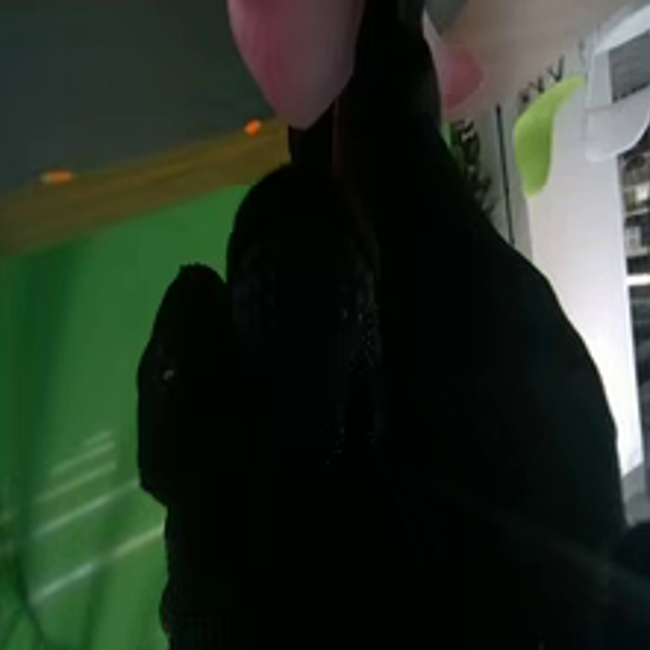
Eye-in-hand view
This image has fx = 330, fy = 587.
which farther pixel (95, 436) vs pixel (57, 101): Pixel (95, 436).
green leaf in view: True.
